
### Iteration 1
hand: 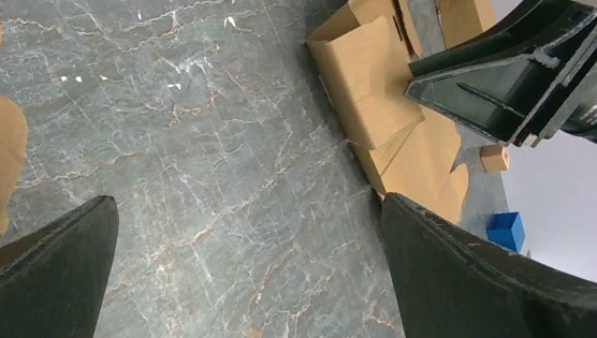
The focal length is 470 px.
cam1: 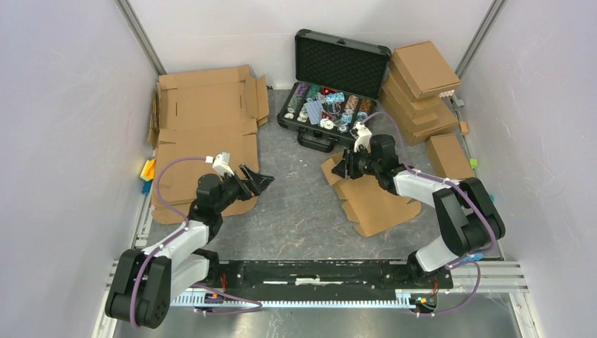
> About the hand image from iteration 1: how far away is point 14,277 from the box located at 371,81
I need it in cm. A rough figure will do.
29 cm
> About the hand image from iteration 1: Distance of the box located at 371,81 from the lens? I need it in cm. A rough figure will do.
34 cm

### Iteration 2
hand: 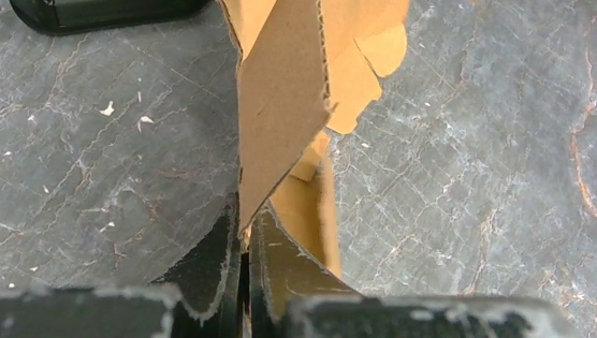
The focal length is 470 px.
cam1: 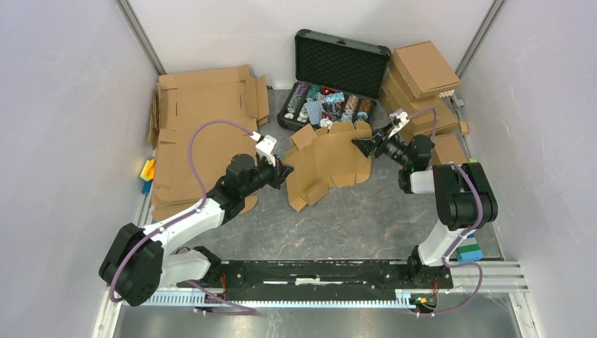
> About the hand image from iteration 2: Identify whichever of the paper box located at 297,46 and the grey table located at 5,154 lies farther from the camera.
the grey table
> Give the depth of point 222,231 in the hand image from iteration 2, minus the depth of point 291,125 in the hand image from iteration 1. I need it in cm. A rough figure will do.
-23 cm
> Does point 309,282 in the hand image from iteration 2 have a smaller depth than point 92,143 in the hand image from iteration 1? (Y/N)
Y
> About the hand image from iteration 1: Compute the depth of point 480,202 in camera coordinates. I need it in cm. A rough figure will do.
67 cm
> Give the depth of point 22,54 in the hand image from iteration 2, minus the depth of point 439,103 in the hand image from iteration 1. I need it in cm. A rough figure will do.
-5 cm
